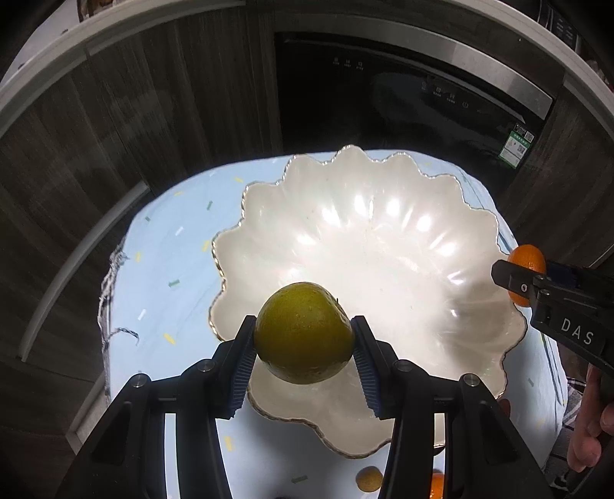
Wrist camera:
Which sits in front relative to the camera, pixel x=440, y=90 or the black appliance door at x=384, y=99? pixel x=440, y=90
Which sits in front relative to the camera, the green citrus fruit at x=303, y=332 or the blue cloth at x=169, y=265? the green citrus fruit
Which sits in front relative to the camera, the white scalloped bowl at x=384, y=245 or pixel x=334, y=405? pixel x=334, y=405
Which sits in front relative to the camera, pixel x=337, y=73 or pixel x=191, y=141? pixel x=337, y=73
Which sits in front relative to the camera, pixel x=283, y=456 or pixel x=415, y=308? pixel x=283, y=456
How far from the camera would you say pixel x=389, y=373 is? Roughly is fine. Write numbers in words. three inches
